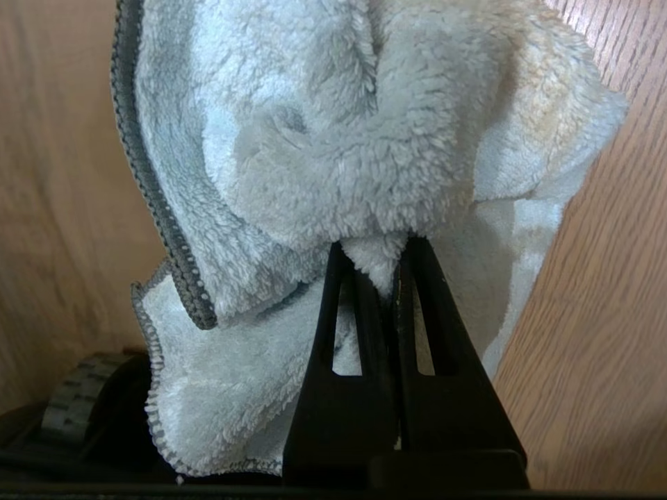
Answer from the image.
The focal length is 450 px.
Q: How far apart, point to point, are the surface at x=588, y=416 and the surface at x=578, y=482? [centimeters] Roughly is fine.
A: 10 centimeters.
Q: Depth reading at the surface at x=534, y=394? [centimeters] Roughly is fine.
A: 47 centimeters.
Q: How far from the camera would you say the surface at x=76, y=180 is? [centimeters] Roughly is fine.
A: 45 centimeters.
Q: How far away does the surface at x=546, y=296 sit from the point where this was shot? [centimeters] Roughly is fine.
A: 42 centimeters.
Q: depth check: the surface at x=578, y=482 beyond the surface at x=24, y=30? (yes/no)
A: Yes.
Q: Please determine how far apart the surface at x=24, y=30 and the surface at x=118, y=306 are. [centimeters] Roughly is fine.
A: 29 centimeters.
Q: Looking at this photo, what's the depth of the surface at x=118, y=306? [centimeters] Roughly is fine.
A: 52 centimeters.
